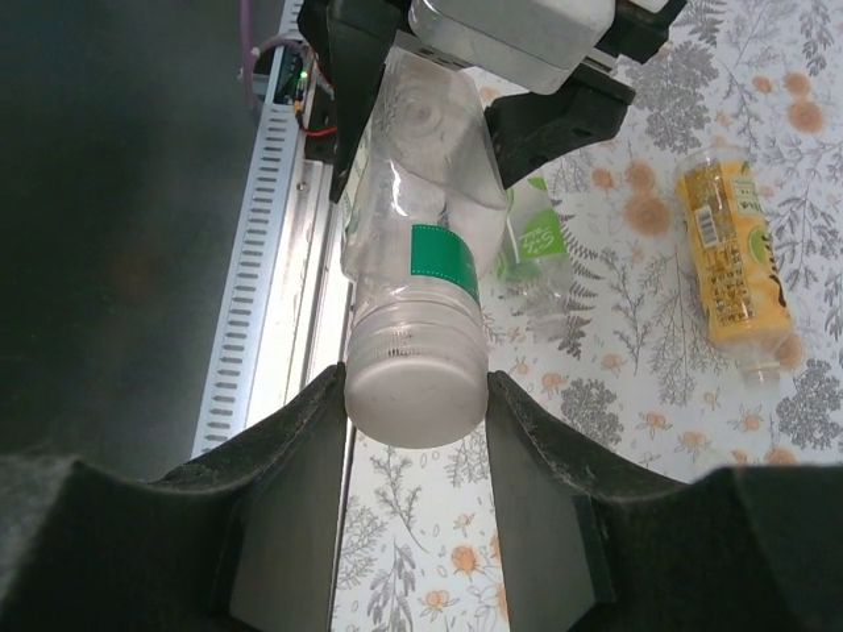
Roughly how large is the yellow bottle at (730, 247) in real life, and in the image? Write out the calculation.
True span: about 20.8 cm
Endpoints: (706, 150), (764, 380)
Span in pixels = sqrt((764 - 706)^2 + (380 - 150)^2) = 237 px
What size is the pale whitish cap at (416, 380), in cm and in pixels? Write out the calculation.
True span: about 4.3 cm
Endpoints: (416, 302), (416, 448)
Span in pixels = 448 - 302 = 146 px
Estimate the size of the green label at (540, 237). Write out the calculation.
True span: about 3.8 cm
Endpoints: (536, 213), (543, 256)
Span in pixels = sqrt((543 - 536)^2 + (256 - 213)^2) = 44 px
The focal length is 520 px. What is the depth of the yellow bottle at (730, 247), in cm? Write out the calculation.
Distance from the camera = focal length * true span / span in pixels = 520 * 20.8 / 237 = 45.6 cm
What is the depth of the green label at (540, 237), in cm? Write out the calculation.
Distance from the camera = focal length * true span / span in pixels = 520 * 3.8 / 44 = 44.9 cm
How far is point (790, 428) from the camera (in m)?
0.456
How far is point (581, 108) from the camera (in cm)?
17.5
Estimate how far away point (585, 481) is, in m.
0.072
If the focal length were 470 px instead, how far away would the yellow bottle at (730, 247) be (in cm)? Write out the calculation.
Distance from the camera = focal length * true span / span in pixels = 470 * 20.8 / 237 = 41.2 cm
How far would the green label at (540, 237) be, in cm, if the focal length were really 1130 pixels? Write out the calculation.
Distance from the camera = focal length * true span / span in pixels = 1130 * 3.8 / 44 = 97.6 cm
